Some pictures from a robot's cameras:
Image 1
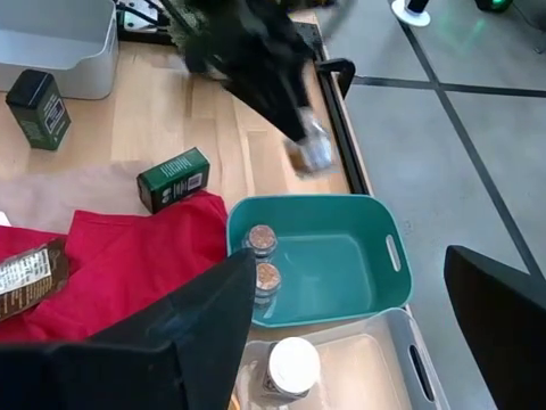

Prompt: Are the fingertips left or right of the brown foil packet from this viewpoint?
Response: right

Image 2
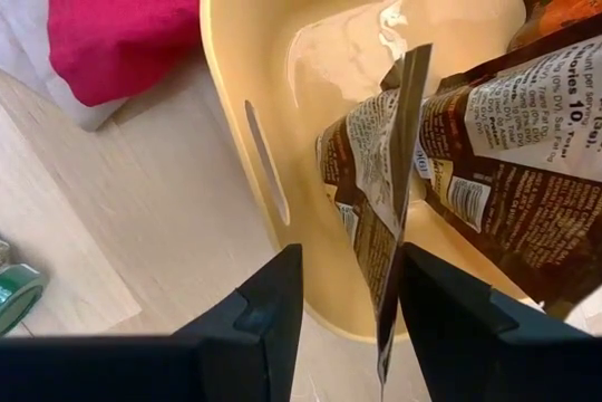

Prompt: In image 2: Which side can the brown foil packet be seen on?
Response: right

